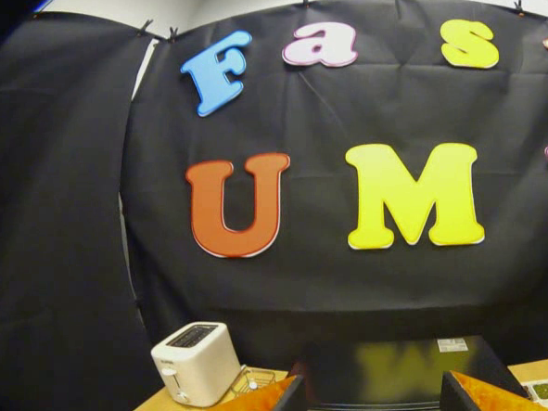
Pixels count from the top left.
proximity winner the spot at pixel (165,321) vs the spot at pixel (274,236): the spot at pixel (274,236)
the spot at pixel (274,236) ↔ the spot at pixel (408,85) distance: 54.5 centimetres
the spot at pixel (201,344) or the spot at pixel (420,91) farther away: the spot at pixel (420,91)
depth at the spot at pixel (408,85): 64.7 centimetres
